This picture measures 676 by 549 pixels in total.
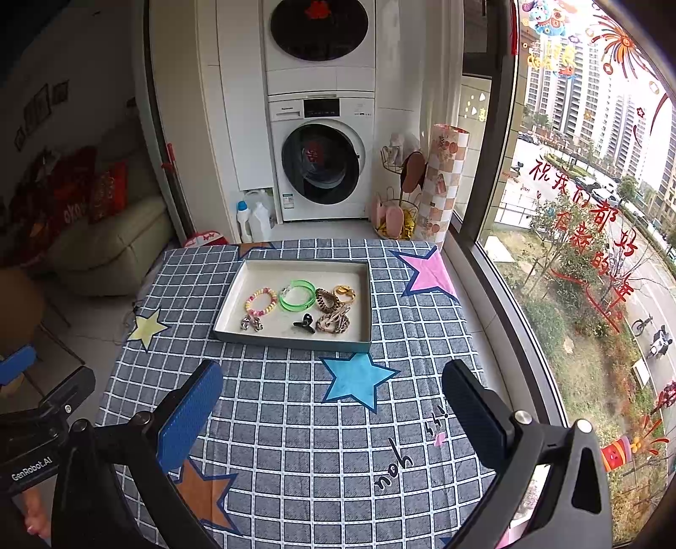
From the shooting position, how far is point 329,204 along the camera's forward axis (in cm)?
148.6

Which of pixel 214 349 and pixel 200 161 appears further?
pixel 200 161

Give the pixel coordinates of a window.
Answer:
(592, 211)

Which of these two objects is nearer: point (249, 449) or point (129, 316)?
point (249, 449)

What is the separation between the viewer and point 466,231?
4.218ft

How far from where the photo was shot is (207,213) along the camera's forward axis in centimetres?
129.0

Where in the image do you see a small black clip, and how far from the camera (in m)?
[304,323], 0.479 m

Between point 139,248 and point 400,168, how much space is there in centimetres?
148.0

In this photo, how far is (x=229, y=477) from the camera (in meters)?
0.294

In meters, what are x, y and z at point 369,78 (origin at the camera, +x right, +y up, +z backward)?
(0.206, 1.124, -1.048)

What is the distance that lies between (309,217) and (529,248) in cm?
134.5

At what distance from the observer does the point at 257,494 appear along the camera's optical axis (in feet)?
0.913

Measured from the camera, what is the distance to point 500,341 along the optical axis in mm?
989

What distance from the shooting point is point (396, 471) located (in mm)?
303

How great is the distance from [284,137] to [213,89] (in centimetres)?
51.5

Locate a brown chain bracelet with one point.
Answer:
(328, 300)

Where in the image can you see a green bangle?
(297, 295)

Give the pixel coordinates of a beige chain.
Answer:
(334, 322)

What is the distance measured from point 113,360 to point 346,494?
1388 mm

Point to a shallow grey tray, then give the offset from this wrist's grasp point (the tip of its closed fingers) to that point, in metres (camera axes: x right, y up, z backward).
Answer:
(292, 340), offset (-0.068, -0.054, -0.311)

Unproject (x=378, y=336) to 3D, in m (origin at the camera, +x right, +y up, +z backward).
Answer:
(0.089, -0.091, -0.475)

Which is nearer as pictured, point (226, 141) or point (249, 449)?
point (249, 449)

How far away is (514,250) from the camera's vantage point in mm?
1016
